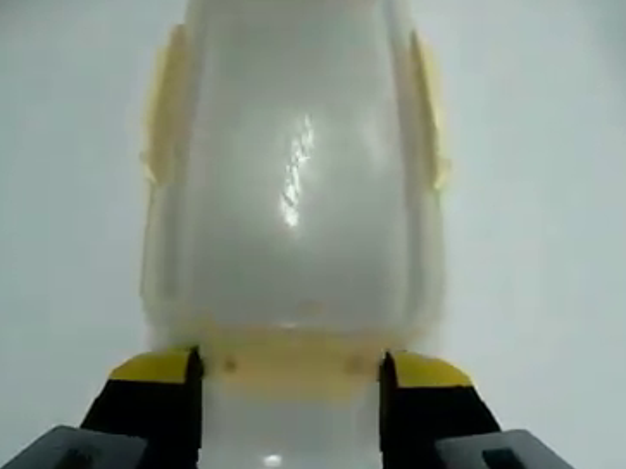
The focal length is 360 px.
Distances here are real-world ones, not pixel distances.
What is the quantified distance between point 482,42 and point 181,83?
156mm

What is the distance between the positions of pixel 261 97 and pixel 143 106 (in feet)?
0.175

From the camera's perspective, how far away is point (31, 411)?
0.114 meters

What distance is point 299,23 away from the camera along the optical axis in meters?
0.154

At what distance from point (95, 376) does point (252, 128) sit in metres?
0.122

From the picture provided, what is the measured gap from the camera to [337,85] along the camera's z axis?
0.148 m

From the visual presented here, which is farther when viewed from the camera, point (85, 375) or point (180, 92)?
point (180, 92)

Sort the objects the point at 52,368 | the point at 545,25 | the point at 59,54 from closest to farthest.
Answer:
the point at 52,368 → the point at 59,54 → the point at 545,25

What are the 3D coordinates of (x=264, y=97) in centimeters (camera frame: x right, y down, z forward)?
(-2.0, -5.7, 14.5)

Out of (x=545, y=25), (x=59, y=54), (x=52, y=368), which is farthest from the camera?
(x=545, y=25)

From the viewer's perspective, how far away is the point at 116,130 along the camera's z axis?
0.140 m

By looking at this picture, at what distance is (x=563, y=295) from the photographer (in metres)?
0.140

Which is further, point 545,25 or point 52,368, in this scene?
point 545,25

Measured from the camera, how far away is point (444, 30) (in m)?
0.161

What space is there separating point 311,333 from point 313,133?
0.256 ft

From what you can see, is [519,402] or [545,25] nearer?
[519,402]

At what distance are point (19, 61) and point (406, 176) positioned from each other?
0.722 ft

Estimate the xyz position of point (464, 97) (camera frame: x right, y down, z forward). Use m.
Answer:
(0.073, -0.063, 0.154)

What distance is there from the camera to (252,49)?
15.0 cm

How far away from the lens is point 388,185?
141mm

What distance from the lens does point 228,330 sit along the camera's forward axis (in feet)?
0.424

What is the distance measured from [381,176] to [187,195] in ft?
0.254

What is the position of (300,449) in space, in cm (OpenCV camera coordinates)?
(-0.3, 8.2, 12.3)
